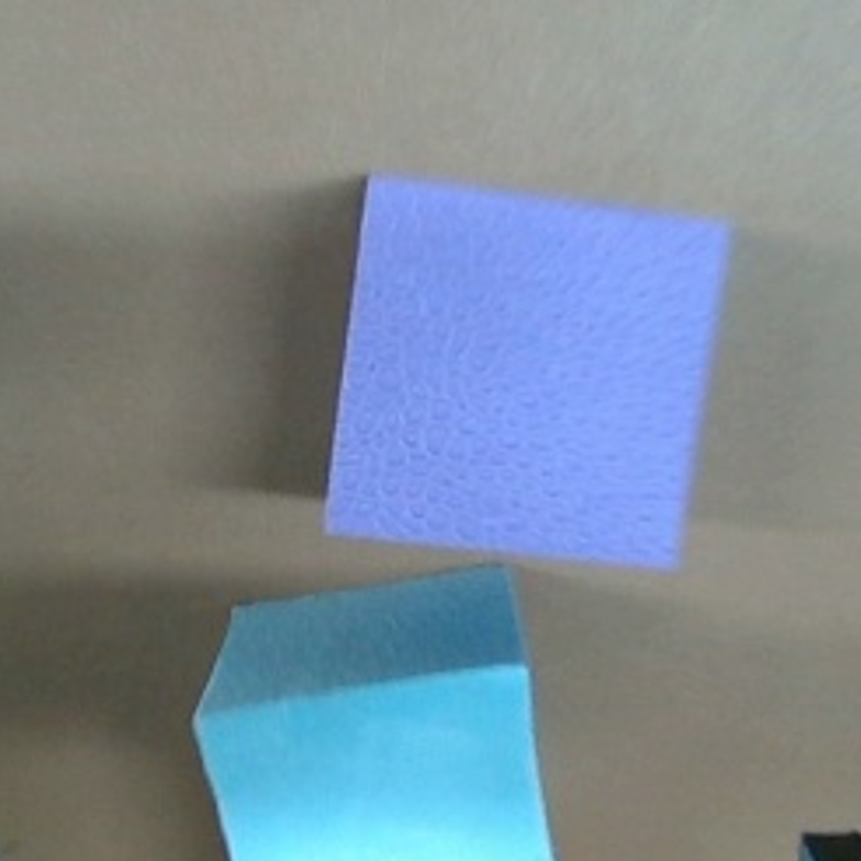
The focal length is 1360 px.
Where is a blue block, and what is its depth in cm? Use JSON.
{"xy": [362, 719], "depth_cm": 21.7}
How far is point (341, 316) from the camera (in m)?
0.269
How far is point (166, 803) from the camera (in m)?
0.285
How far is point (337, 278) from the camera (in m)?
0.268
